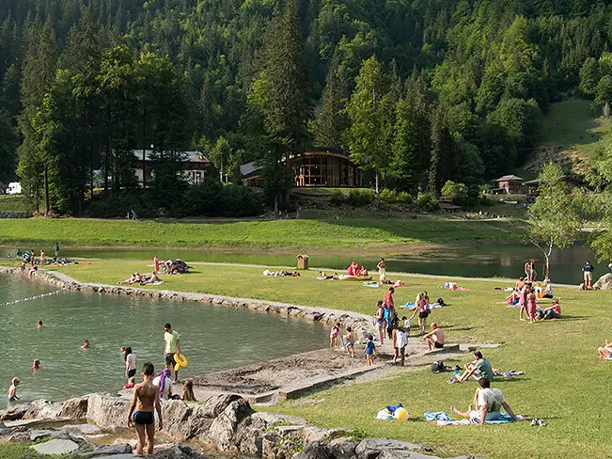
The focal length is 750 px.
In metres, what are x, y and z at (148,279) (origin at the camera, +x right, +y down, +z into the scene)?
(-9.37, 2.97, 43.98)

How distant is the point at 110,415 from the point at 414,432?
723cm

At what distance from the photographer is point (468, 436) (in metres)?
14.9

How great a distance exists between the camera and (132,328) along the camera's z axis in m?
31.7

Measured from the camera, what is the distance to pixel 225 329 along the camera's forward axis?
104 feet

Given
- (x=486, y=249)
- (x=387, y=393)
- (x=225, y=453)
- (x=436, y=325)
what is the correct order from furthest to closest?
(x=486, y=249) → (x=436, y=325) → (x=387, y=393) → (x=225, y=453)

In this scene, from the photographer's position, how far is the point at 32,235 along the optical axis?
74.5 metres

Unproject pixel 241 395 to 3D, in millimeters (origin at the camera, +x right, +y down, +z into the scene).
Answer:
(-1637, 4078, 18762)

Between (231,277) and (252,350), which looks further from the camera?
(231,277)

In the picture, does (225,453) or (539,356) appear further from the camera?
(539,356)

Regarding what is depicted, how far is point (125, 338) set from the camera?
29.9 m

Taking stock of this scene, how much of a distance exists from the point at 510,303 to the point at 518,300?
0.38 metres

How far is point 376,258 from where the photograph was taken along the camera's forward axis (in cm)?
6398

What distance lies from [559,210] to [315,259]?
793 inches

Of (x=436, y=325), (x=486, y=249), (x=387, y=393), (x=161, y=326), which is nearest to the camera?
(x=387, y=393)

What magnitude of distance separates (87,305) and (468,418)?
2621 cm

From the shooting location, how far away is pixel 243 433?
1582 centimetres

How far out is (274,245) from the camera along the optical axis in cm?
7221

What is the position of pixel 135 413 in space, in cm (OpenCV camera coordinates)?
(-336, 360, 1482)

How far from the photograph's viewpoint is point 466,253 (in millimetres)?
68695

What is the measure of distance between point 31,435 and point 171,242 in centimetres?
5591

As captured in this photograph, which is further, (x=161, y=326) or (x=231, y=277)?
(x=231, y=277)

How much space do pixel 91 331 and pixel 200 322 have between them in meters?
4.79
